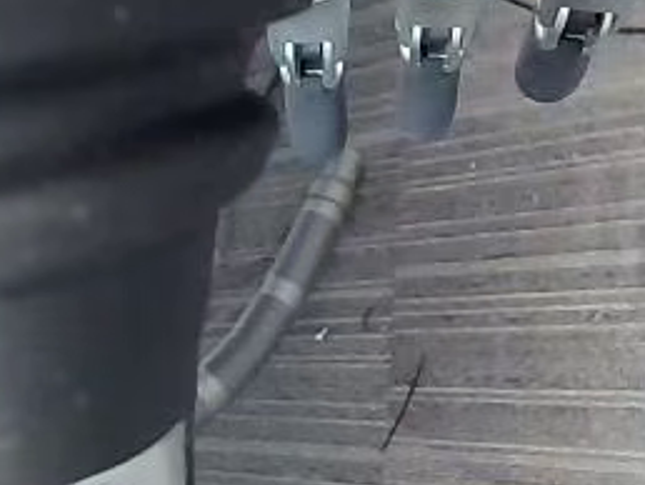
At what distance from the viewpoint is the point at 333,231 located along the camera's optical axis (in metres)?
0.745

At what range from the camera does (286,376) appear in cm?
72.9

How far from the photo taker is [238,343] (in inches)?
29.71

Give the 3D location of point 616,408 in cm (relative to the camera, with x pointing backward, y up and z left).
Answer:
(-59.0, -12.7, -22.2)

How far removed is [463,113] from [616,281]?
0.207 metres

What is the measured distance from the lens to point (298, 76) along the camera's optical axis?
179 mm

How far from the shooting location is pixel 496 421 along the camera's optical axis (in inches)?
24.71

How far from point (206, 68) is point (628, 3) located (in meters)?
0.117

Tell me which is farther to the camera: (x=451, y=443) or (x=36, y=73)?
(x=451, y=443)

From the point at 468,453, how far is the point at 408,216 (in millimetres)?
221

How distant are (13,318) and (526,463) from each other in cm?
60.6

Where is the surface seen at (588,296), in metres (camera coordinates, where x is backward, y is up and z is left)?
(-0.621, -0.044, -0.211)

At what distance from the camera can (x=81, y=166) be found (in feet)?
0.185

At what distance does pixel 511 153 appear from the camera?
685mm

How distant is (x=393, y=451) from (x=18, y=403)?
2.064 feet

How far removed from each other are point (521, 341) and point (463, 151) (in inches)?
7.20

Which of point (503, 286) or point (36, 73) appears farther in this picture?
point (503, 286)

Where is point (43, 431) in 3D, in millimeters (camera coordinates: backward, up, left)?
(-62, -16, 24)

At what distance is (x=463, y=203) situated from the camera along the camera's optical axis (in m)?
0.692

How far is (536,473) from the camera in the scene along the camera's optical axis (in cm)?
60.2
